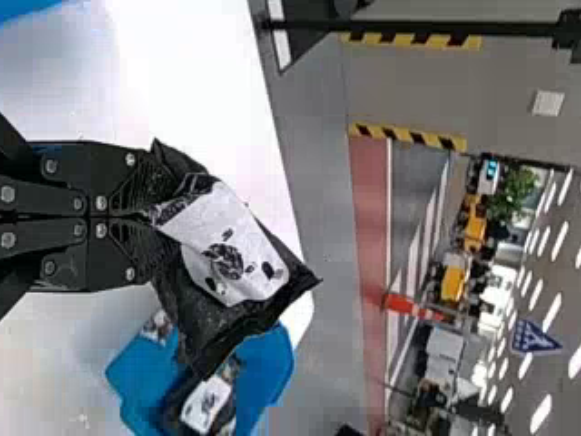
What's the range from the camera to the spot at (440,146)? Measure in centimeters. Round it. 248 cm
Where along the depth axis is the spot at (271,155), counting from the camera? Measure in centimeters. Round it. 62 cm
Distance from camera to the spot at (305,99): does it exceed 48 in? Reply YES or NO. YES
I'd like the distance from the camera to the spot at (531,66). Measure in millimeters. 1935 mm
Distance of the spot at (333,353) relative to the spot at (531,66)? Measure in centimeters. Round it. 293 cm
